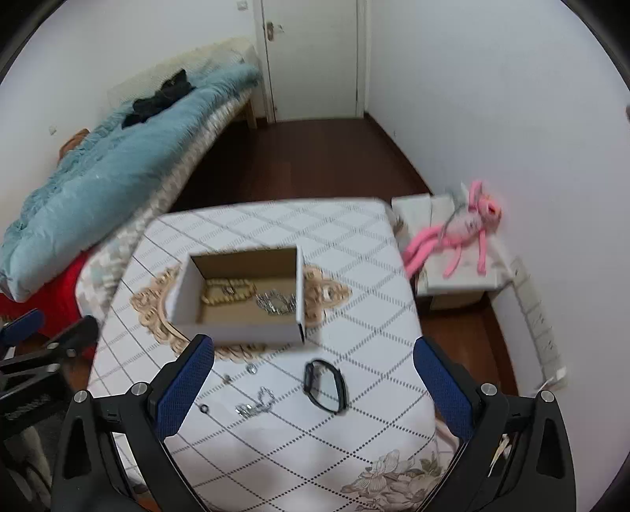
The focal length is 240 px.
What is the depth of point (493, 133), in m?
0.549
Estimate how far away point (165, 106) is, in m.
1.019
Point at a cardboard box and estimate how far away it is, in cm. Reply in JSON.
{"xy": [236, 329], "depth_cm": 27.9}
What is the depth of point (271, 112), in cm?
191.8
